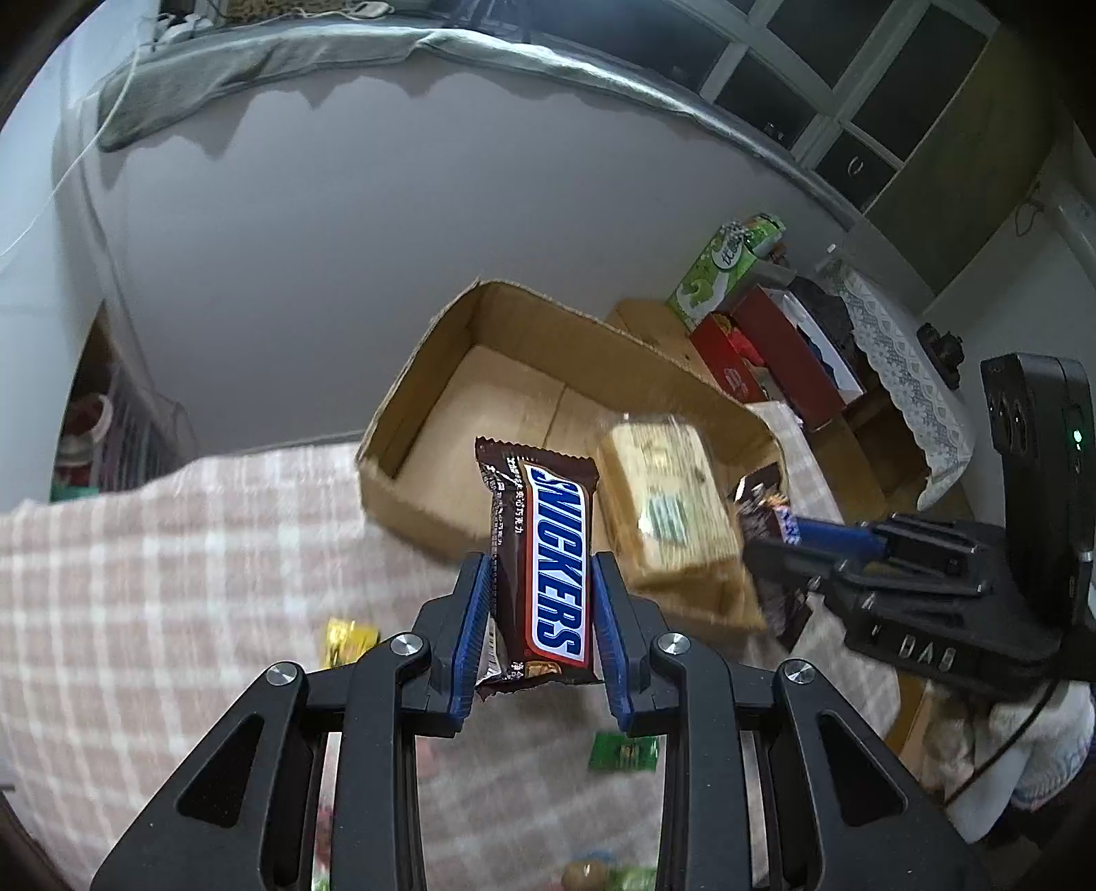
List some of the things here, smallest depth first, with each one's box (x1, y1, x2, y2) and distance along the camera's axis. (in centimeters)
- yellow candy wrapper: [323, 618, 379, 669]; 18.4 cm
- green candy packet: [588, 731, 659, 772]; 20.0 cm
- packaged bread: [595, 418, 740, 588]; 25.0 cm
- open cardboard box: [357, 282, 784, 639]; 31.0 cm
- red box: [732, 287, 845, 430]; 70.5 cm
- green carton: [667, 214, 784, 332]; 71.4 cm
- red box: [689, 313, 768, 403]; 80.9 cm

